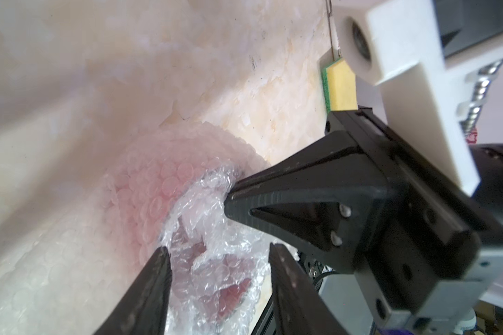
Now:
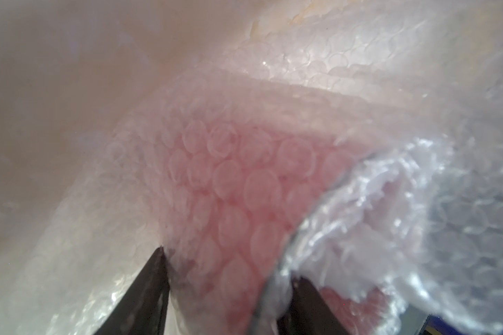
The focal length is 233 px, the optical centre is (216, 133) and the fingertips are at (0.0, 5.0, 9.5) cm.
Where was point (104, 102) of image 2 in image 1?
[74, 163]
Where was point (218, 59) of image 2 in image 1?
[152, 130]
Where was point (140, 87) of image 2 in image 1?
[99, 151]
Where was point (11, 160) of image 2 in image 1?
[10, 207]
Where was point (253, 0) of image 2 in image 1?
[172, 89]
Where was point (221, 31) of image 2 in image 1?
[151, 109]
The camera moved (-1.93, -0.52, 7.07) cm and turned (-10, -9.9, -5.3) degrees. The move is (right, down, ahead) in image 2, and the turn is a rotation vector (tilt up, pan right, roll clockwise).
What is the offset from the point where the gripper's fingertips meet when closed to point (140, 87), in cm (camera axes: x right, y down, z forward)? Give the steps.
In image 1: (99, 151)
Lens distortion: small, but non-square pixels can throw off triangulation
Estimated depth: about 11.0 cm
Right of the camera: about -3.6 cm
Down from the camera: about -2.0 cm
From the fingertips = (right, down, depth) - fingertips = (-3.6, -2.0, 11.0) - (0.0, 5.0, 9.5) = (-3.6, -7.0, 1.5) cm
If I closed now, would that point be between the fingertips? no
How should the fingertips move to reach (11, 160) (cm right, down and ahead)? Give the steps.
In image 1: (10, 207)
Lens distortion: small
Without the rotation = (10, 207) rotated by (10, 9.9, 5.3) degrees = (74, 143)
Shift in x = 74 - 11 = 63 px
Pixels from centre = 74 - 216 = -142 px
Depth = (focal length * move right - pixels from centre * move ahead) / shift = (233 * (-1.93) - (-142) * 7.07) / 63 = (-449.69 - (-1003.94)) / 63 = 554.25 / 63 = 8.8 cm
Right of the camera = (x - centre x) * depth / focal length = (11 - 216) * 8.8 / 233 = -7.7 cm
Down from the camera = (y - centre y) * depth / focal length = (160 - 133) * 8.8 / 233 = 1.0 cm
From the fingertips = (right, down, depth) - fingertips = (-7.7, 1.0, 8.8) - (0.0, 5.0, 9.5) = (-7.7, -4.0, -0.7) cm
If I closed now, would that point be between the fingertips? no
